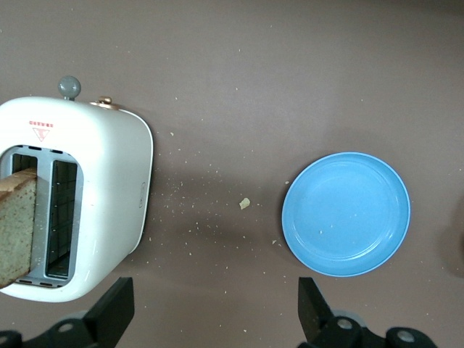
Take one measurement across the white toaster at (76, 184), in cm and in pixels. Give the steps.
Real span ≈ 21.0 cm
Opposite edges: (76, 102), (76, 298)
Apparent span = 298 - 102 = 196 px
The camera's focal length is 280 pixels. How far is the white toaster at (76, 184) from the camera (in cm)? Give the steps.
Distance = focal length · real span / apparent span = 280 · 21.0 / 196 = 30.0 cm
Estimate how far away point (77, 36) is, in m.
0.42
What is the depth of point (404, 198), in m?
0.43
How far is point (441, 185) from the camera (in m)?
0.45
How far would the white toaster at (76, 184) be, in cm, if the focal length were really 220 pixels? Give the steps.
Distance = focal length · real span / apparent span = 220 · 21.0 / 196 = 23.6 cm
